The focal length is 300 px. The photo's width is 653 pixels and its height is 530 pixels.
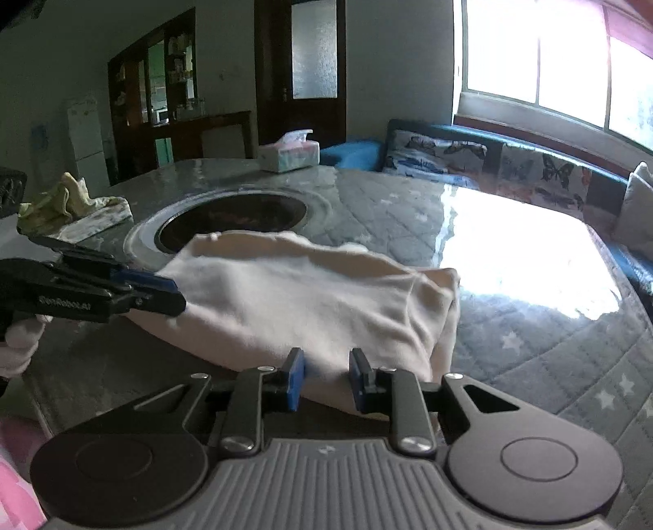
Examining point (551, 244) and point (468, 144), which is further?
point (468, 144)

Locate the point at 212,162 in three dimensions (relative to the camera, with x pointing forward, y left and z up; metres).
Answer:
(0.802, 0.339, 0.355)

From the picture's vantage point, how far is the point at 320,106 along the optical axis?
7.407 feet

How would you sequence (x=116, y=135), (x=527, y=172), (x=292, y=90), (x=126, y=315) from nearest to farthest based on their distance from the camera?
(x=126, y=315), (x=527, y=172), (x=292, y=90), (x=116, y=135)

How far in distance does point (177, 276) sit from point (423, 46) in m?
2.158

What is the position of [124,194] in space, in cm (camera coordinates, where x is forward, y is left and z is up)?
(61.1, 50.6, 22.1)

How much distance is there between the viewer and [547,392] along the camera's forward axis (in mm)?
165

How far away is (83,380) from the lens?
0.567 feet

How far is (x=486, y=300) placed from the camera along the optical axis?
25.8cm

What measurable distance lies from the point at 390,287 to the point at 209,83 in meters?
3.167

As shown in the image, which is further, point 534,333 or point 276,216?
point 276,216

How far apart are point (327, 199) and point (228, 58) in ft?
9.005

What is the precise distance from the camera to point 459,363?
19.8 cm

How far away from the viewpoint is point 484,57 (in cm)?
180.8

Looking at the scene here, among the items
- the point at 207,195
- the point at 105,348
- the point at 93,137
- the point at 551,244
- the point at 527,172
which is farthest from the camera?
the point at 93,137

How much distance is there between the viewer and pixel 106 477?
36 millimetres

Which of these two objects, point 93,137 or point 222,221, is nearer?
point 222,221

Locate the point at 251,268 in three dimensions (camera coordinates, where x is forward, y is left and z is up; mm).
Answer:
(267, 68, 13)

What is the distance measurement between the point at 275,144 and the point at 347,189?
8.65 inches

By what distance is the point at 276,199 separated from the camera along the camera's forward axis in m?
0.495

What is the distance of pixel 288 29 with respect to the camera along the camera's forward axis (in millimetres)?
2011

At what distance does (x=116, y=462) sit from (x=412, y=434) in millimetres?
64

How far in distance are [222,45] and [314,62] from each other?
36.51 inches
